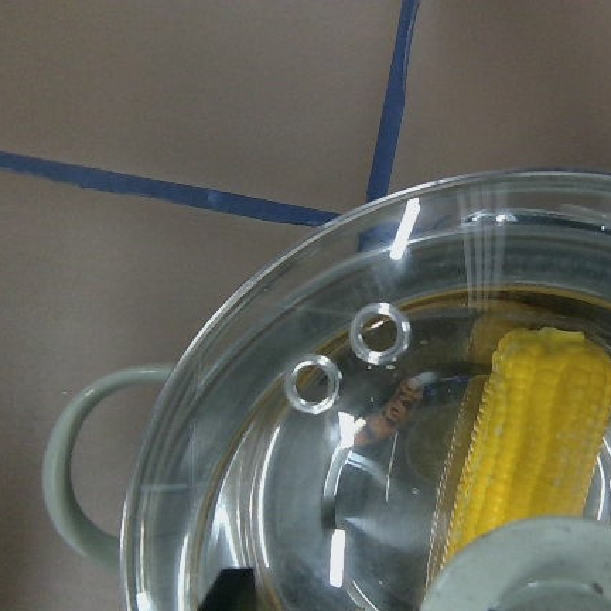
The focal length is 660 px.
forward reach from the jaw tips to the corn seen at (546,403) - 85 millimeters
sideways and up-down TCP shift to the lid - left 54 millimeters; up 5 millimeters
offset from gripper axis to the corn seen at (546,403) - right 40 millimeters; up 26 millimeters
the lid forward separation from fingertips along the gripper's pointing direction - 130 millimeters
